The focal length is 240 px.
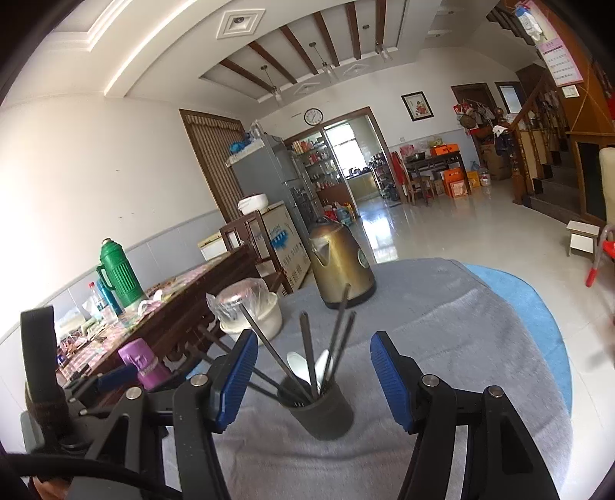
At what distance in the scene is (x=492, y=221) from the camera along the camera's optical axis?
1.925 meters

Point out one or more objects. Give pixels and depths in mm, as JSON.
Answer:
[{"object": "cup", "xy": [321, 409], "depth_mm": 250}]

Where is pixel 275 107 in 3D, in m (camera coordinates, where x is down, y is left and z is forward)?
(-3.092, 0.678, 3.670)

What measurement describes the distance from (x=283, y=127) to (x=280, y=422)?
4785 millimetres

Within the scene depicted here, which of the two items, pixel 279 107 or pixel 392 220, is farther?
pixel 279 107

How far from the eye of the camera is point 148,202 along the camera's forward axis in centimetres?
158.7

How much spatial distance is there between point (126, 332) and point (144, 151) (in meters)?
1.933

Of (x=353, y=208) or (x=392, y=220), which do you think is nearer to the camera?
(x=392, y=220)

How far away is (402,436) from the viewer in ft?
0.778

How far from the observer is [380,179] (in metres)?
4.400

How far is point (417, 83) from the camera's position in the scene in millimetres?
3020

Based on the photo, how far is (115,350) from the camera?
404mm

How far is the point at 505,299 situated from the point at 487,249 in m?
1.662

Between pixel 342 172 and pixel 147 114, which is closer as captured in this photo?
pixel 147 114

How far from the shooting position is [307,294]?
0.772m

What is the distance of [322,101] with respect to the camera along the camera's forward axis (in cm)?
362.0

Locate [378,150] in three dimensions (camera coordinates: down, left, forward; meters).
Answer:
(-2.360, -1.317, 4.073)

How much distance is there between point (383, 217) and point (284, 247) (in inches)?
81.75
